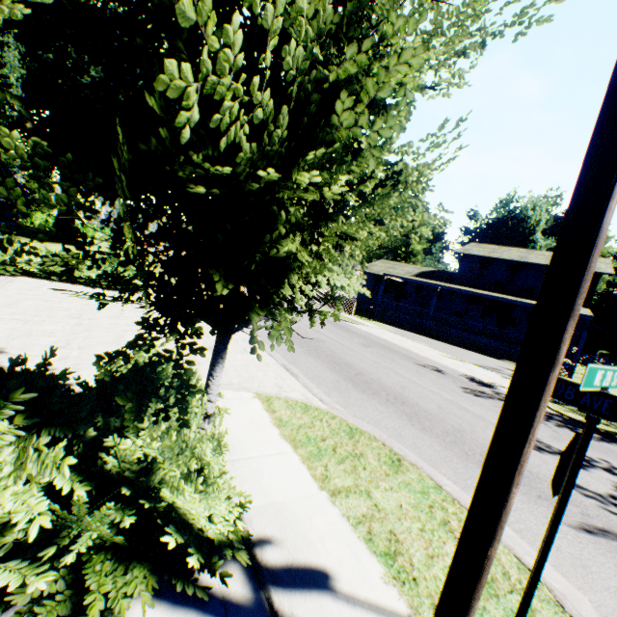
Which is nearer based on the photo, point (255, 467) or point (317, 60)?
point (317, 60)

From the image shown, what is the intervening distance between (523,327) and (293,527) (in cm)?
3003

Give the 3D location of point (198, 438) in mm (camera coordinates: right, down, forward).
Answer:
(-1006, 1181, 2811)

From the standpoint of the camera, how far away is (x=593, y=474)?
655 centimetres

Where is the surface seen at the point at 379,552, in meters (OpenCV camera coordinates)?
(0.73, 2.53, 3.19)

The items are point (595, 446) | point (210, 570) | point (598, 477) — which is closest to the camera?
point (210, 570)

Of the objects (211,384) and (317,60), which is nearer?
(317,60)

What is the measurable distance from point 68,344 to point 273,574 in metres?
6.47

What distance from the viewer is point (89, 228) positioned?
150 ft

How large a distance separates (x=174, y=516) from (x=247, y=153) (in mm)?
2863

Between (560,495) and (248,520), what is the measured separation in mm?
2786

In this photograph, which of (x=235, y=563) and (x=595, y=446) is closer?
(x=235, y=563)

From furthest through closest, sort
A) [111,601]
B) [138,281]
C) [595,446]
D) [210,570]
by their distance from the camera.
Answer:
[138,281] > [595,446] > [210,570] > [111,601]

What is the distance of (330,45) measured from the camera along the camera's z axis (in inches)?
66.5

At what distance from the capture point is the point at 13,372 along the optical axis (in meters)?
2.84

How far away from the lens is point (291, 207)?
85.7 inches

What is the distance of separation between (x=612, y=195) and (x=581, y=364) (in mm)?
44608

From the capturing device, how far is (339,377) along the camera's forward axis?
8906mm

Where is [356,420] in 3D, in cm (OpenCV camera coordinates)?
(98, 231, 634)

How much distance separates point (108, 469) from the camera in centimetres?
263

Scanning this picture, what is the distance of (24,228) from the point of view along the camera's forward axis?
1592 millimetres

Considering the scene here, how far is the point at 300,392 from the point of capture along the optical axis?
707cm

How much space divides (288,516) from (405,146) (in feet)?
13.1
